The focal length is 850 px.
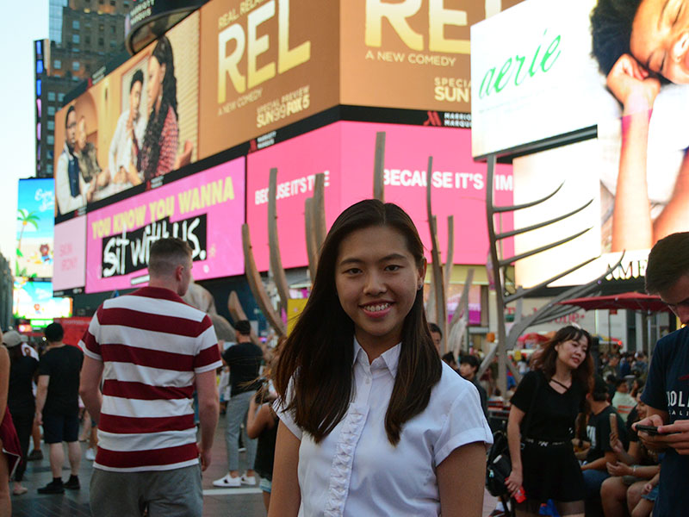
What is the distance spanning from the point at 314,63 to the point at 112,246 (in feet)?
70.3

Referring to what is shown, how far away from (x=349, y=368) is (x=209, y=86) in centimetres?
3732

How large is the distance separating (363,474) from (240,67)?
35.4 metres

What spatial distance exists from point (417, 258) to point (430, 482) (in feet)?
1.81

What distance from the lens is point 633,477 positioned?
611 cm

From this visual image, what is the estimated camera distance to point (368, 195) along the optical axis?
3106 centimetres

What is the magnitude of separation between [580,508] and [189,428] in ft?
8.42

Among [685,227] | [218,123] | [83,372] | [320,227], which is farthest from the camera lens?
[218,123]

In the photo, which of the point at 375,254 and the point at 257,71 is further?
the point at 257,71

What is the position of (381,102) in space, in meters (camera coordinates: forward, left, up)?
(30.78, -1.35, 5.61)

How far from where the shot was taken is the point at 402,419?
6.37ft

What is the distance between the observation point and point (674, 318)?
1302 cm

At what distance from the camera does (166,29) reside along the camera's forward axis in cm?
4269

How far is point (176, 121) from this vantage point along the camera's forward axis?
40719 millimetres

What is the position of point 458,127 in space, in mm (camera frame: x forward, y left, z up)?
(31578, -4224, 4861)

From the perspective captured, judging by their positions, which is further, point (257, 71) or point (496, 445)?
point (257, 71)

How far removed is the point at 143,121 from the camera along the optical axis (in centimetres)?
4409

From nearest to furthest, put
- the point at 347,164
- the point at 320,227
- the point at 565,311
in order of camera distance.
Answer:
1. the point at 320,227
2. the point at 565,311
3. the point at 347,164

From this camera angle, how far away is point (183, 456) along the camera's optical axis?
4.20m

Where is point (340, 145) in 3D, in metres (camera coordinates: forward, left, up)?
(29.94, 0.14, 3.97)

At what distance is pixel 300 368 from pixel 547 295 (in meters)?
26.5

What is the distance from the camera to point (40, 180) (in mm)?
66562

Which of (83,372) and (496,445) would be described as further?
(496,445)
